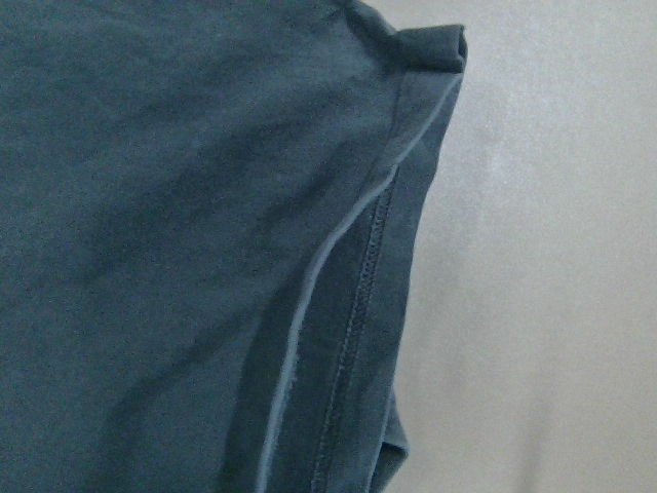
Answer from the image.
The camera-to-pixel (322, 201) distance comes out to 0.187 m.
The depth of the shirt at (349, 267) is 0.185 m.
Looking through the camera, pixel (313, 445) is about 0.172 m away.
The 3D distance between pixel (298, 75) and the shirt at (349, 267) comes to 0.082 m.
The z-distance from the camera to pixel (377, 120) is 0.193 m.
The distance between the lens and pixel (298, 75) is 0.195 m.
